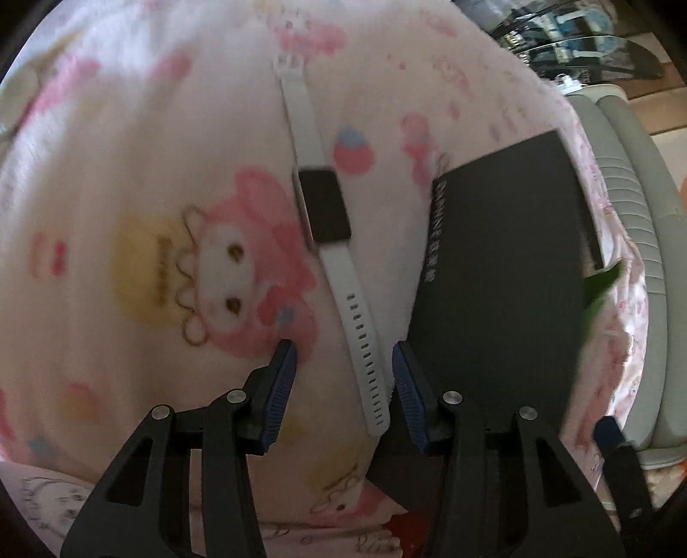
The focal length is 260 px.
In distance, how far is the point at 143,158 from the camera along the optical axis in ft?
0.270

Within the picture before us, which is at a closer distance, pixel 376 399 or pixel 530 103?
pixel 376 399

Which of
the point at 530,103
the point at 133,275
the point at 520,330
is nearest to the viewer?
the point at 133,275

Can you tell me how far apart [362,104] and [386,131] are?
2.5 centimetres

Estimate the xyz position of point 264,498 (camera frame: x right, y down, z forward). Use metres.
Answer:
(-0.040, 0.113, 0.098)

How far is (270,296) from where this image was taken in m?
0.111

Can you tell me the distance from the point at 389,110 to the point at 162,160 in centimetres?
15.7

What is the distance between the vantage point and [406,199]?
0.161 metres

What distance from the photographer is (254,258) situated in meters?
0.109

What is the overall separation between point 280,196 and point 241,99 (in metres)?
0.062

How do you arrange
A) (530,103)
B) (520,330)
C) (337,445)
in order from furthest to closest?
(530,103), (337,445), (520,330)

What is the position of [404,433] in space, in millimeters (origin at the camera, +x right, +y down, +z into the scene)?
(36, 87, 130)

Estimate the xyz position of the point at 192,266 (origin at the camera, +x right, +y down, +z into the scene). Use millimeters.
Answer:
(-60, -6, 94)

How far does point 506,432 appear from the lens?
2.40 inches

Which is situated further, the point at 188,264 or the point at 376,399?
the point at 376,399

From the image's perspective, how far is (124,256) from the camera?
78 mm

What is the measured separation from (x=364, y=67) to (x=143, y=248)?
20.0cm

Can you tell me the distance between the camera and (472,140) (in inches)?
8.97

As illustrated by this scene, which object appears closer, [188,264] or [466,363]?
[188,264]

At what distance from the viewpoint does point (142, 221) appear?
83 millimetres

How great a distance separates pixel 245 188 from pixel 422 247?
11.2cm

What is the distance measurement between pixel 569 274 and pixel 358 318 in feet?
0.354

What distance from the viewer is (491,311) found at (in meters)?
0.119
